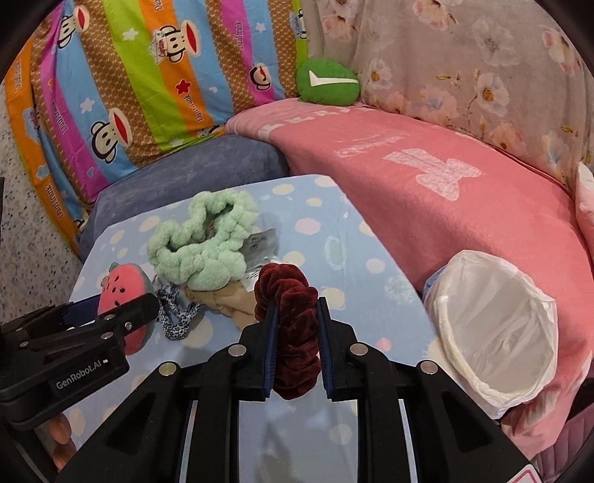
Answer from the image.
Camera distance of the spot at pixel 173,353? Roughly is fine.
~25 centimetres
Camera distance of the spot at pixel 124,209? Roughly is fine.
~55 centimetres
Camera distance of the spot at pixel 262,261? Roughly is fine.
~32 centimetres
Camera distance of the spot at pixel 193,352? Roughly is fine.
~26 centimetres
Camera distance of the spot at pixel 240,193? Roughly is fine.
~30 centimetres
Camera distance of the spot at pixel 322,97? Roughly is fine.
~103 centimetres
